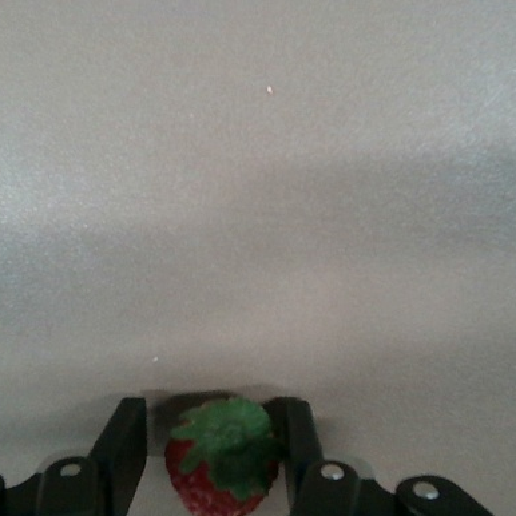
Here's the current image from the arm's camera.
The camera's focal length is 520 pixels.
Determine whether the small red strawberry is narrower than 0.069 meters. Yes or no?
Yes
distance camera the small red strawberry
About 0.137 meters
